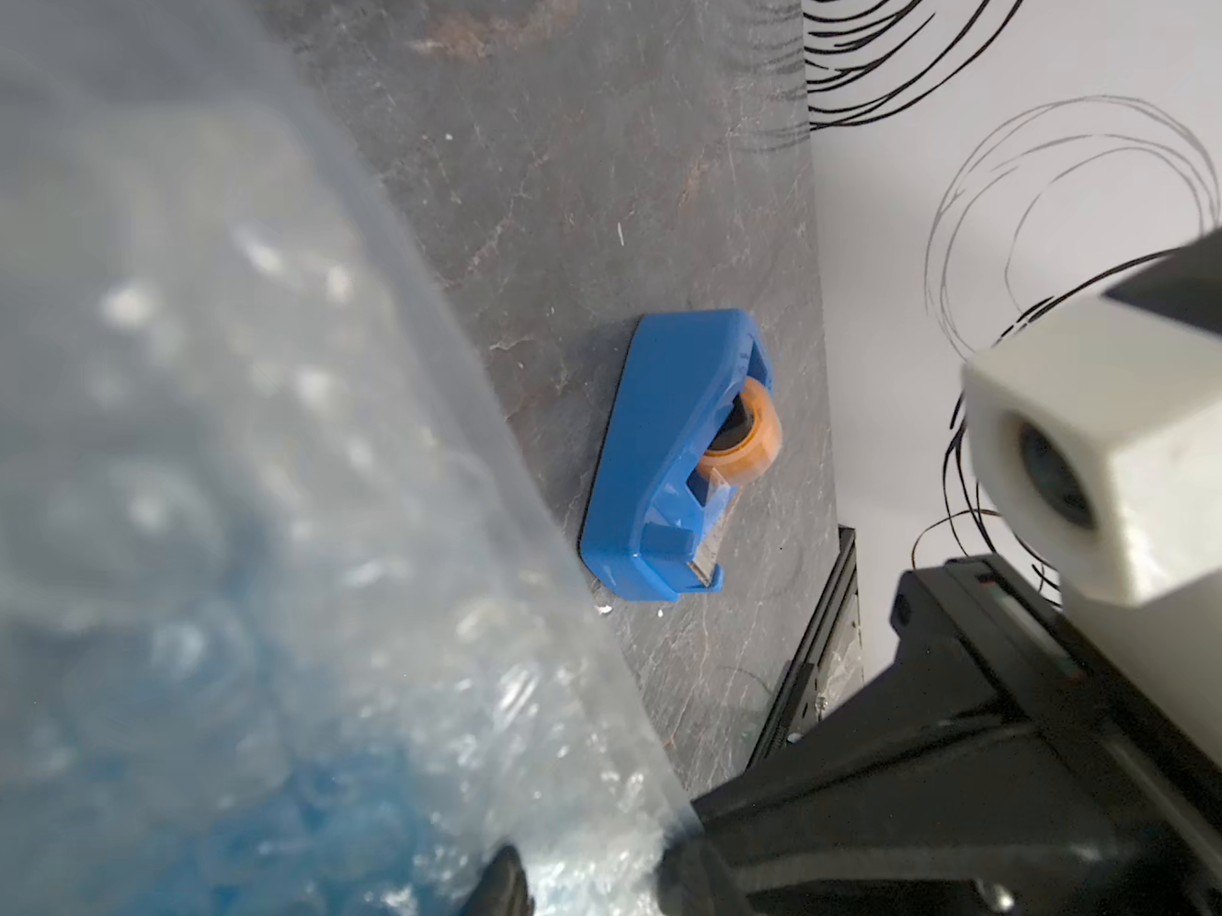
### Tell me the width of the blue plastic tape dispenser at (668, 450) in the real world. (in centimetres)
6.7 centimeters.

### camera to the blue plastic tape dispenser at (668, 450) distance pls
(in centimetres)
24.5 centimeters.

